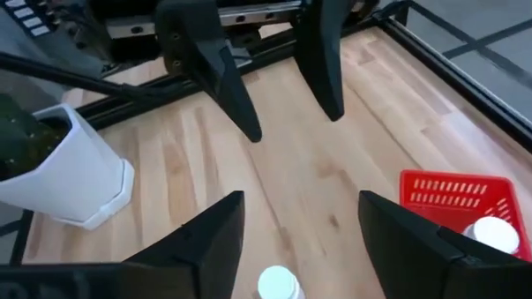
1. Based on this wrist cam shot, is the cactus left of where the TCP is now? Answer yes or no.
yes
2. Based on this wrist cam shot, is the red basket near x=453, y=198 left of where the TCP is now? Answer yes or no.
no
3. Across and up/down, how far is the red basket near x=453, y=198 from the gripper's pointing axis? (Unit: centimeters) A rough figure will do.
right: 20 centimetres, down: 11 centimetres
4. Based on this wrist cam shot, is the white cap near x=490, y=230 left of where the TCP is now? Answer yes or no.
no
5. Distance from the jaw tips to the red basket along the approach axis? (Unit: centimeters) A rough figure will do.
about 21 centimetres
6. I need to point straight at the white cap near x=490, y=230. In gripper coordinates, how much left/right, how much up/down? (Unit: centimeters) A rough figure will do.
right: 18 centimetres, down: 10 centimetres
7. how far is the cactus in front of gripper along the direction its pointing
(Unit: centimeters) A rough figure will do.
about 24 centimetres
